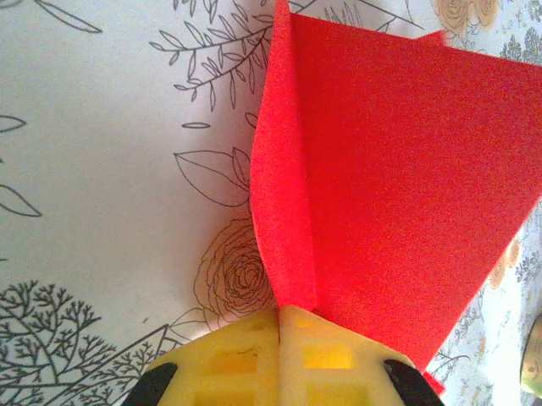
### Give the depth of the plane at pixel (389, 169) relative to the camera. Report lengths in inches. Just the number.
3.6

### What's the range from the camera to the spot at (412, 299), in inches? Just the number.
3.9

### need distance the plane at pixel (389, 169) to the spot at (103, 123)
Report lengths in inches. Just the number.
2.9

### From the viewpoint of this shot, is the spot at (483, 172) under 6 inches away? Return a boolean.
True

